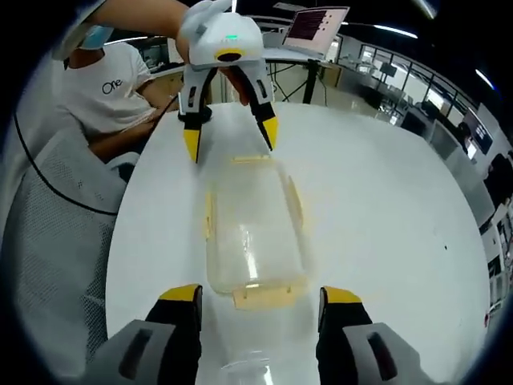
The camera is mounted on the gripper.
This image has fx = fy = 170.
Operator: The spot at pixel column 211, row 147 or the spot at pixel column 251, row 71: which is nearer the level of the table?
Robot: spot at pixel column 211, row 147
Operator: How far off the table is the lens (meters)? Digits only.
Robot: 0.175
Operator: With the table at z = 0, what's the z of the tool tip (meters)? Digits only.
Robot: 0.039
